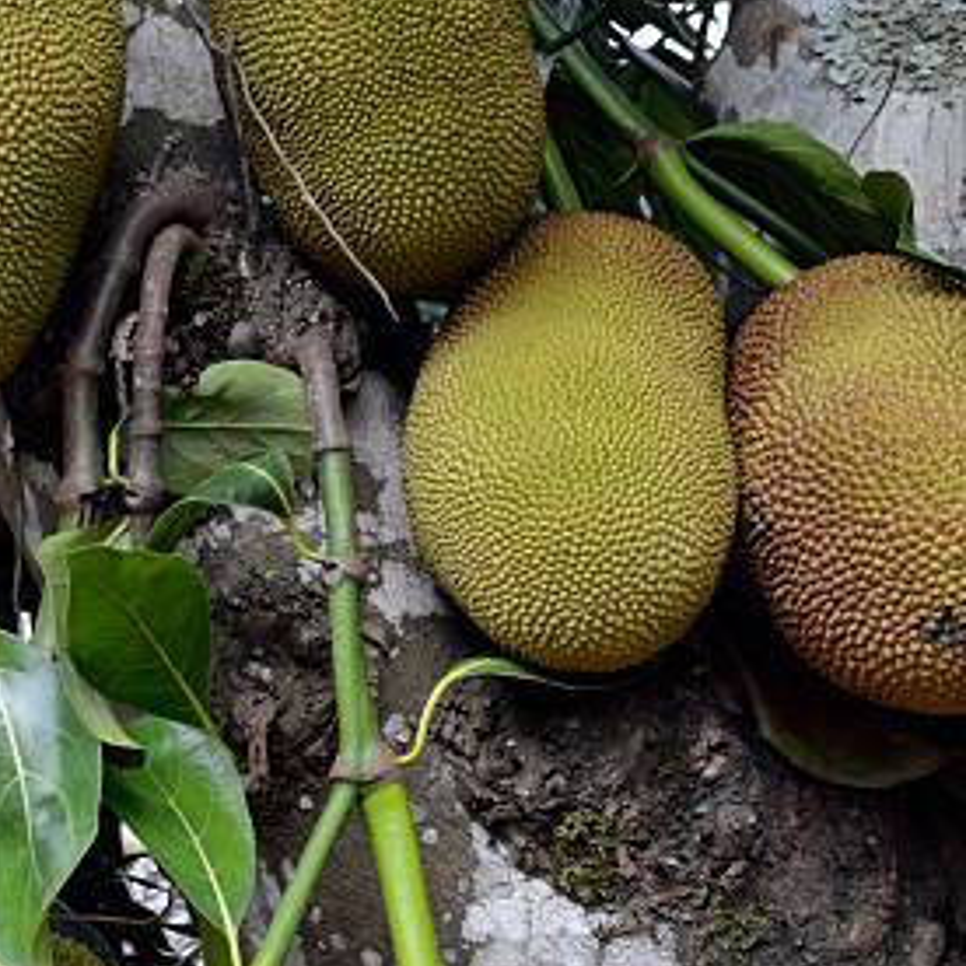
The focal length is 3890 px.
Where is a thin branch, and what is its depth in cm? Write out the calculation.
Location: (103, 316)
Edge pixels: (61, 509), (169, 180)
Size in pixels = √((169 - 61)² + (509 - 180)²) = 346 px
True size ≈ 21.5 cm
Depth = focal length · true size / size in pixels = 3890 · 21.5 / 346 = 241.7 cm
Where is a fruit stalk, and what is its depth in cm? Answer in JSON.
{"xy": [369, 736], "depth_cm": 223.5}
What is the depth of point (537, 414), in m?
2.33
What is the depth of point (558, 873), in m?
2.30
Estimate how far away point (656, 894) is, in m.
2.30
